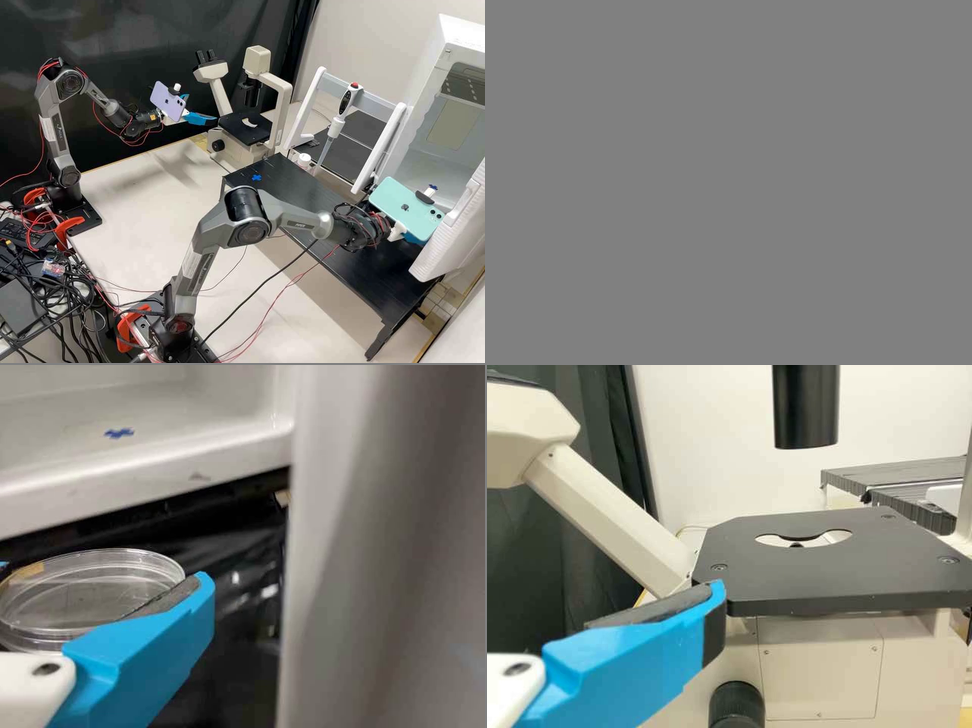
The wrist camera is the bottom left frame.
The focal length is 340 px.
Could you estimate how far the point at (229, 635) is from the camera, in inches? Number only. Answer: 9.7
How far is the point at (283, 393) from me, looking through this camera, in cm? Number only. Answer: 30.3
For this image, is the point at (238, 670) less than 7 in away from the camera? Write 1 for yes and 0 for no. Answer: 0
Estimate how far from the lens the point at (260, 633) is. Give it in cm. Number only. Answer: 24.8
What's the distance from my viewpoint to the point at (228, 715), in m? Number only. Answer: 0.204
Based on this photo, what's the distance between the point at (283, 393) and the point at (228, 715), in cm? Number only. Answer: 26.0
